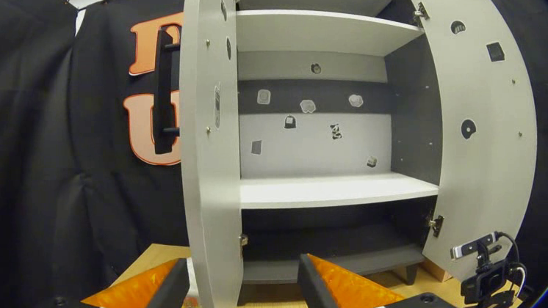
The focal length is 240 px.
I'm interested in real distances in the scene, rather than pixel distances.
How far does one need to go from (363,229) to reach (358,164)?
24.6cm

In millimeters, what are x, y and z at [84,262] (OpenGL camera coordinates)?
(-829, -570, -688)

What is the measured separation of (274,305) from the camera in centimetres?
47.8

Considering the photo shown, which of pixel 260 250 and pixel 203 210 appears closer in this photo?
pixel 203 210

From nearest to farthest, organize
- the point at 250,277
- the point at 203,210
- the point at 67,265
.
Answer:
1. the point at 203,210
2. the point at 250,277
3. the point at 67,265

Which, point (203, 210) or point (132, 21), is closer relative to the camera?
point (203, 210)

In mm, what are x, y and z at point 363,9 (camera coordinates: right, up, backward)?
(354, 592, -665)

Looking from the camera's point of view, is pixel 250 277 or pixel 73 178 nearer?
pixel 250 277

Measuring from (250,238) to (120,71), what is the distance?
36.37 inches

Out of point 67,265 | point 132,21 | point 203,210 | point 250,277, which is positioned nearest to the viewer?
point 203,210

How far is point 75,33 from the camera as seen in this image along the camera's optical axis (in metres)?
0.726

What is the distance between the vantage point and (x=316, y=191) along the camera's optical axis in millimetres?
524

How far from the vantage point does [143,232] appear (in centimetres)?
87.8

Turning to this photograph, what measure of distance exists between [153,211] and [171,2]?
1.113 m

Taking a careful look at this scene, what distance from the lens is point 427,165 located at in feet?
1.800

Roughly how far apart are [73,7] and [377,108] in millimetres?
1639

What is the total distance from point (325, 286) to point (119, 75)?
1086 mm

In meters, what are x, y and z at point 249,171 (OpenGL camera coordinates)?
(-0.078, -0.063, -0.742)

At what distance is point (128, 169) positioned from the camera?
0.844 meters

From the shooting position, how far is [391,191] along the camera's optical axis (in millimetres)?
489

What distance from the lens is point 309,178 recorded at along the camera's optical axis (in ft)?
2.272

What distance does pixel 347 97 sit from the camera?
0.748 metres

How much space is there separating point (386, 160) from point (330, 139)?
0.746 ft
